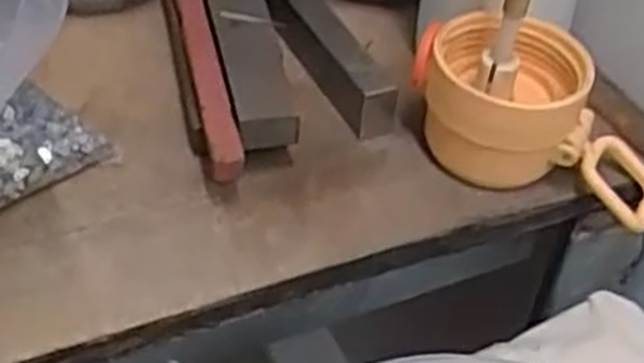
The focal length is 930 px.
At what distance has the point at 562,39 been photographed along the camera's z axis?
381 millimetres

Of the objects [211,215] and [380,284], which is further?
[380,284]

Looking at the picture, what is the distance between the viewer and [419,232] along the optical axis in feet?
1.188

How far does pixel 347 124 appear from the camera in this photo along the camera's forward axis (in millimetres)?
402

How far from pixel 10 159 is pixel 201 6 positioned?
11.4cm

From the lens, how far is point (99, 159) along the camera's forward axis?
0.379m

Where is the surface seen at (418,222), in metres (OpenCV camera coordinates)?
(0.038, 0.016, 0.364)

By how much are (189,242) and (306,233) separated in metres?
0.045

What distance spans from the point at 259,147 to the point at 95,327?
0.095m

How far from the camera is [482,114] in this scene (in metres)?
0.356

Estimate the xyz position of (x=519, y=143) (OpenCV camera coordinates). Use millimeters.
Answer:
(77, -15, 361)

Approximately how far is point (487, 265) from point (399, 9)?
0.147 metres

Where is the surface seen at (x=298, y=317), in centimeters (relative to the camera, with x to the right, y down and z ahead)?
(-1.0, 5.8, 39.7)

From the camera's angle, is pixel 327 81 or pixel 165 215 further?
pixel 327 81

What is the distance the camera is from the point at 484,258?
1.411 feet

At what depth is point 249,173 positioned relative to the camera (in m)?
0.387

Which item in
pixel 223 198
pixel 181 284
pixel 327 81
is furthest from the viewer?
pixel 327 81

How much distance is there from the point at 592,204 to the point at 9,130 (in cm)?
23.9

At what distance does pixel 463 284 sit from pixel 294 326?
0.092 m

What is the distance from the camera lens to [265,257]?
0.348 meters

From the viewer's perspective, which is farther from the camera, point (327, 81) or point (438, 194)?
point (327, 81)

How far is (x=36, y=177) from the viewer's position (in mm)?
360

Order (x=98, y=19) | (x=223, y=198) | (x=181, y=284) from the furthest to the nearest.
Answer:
(x=98, y=19) → (x=223, y=198) → (x=181, y=284)
